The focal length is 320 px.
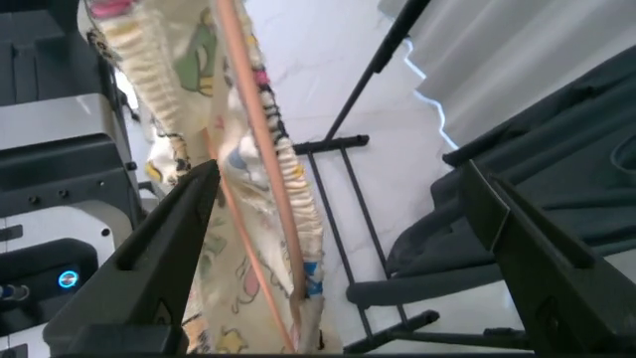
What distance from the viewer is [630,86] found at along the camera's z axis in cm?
44.2

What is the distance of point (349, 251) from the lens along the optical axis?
1151 mm

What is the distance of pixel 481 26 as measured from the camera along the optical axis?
1.223 m

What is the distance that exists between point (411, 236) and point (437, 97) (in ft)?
3.068

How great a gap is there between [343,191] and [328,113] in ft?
1.146

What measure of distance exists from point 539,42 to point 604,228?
3.260ft

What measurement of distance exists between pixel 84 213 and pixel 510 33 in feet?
4.525

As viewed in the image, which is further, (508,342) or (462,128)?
(462,128)

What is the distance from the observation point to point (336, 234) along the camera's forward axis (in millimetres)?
1156

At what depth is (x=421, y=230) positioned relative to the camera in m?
0.783

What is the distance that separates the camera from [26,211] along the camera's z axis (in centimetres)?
31.0

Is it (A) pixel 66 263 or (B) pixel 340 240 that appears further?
(B) pixel 340 240

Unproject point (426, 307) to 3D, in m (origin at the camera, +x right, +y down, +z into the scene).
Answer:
(0.401, 0.462, 1.153)

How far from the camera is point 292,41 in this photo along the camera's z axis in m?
1.449

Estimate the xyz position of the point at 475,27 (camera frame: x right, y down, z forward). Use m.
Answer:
(0.626, -0.599, 1.244)

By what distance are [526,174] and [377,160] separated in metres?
0.804

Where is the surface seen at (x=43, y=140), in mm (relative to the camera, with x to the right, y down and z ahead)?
(-272, -39, 315)

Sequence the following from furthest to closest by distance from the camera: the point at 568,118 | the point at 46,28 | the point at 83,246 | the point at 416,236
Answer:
the point at 416,236, the point at 568,118, the point at 46,28, the point at 83,246

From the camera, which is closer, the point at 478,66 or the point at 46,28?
the point at 46,28

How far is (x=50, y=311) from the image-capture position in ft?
0.931

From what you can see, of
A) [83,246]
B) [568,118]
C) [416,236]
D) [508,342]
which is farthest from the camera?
[416,236]

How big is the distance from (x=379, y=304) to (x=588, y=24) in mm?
1009

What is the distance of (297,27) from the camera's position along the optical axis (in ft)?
4.890
